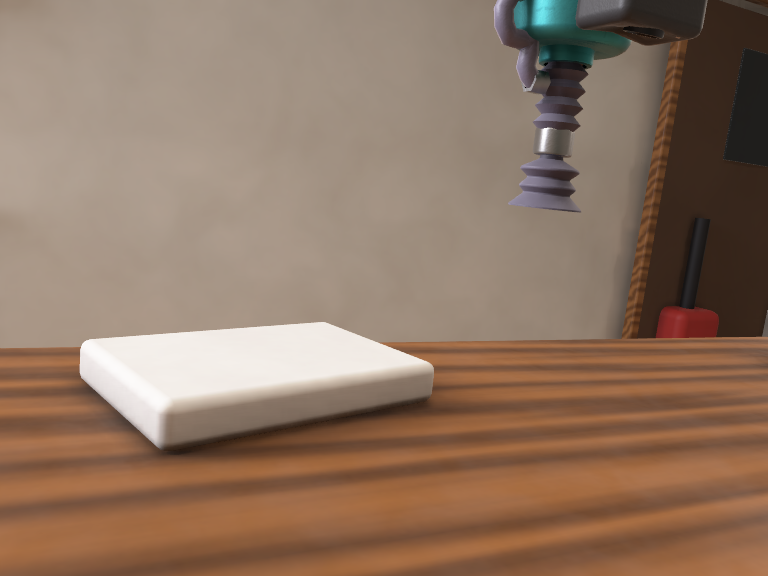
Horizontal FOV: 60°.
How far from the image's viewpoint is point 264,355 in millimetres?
481

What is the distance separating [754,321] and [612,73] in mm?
1386

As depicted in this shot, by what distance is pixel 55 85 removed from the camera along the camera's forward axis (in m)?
1.763

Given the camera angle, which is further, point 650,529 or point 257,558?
point 650,529

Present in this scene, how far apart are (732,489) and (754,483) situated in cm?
2.5

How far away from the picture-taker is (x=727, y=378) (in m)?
0.694

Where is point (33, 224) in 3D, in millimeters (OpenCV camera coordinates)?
(-952, -173, 1803)

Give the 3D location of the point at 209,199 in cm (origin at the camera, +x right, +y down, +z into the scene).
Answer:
(-52.5, -26.6, 199.4)

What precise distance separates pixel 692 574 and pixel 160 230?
1850 mm

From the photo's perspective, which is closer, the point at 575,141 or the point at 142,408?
the point at 142,408

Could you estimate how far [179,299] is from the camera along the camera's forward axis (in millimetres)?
2012

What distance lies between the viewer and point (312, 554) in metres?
0.293

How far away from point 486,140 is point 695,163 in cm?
96.6

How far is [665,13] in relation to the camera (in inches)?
7.29

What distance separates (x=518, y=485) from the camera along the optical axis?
0.385 metres

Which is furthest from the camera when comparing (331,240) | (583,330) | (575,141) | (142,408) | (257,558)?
(583,330)

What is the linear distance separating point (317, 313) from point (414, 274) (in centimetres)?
38.1

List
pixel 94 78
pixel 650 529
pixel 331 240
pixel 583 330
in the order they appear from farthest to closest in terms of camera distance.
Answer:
pixel 583 330
pixel 331 240
pixel 94 78
pixel 650 529

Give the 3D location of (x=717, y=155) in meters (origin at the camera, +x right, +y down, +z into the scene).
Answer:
(1.388, -0.551, 2.760)

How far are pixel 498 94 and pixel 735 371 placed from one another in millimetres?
1812

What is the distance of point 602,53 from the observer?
22.1 cm

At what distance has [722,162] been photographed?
2.781 m

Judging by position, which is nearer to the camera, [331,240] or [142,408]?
[142,408]
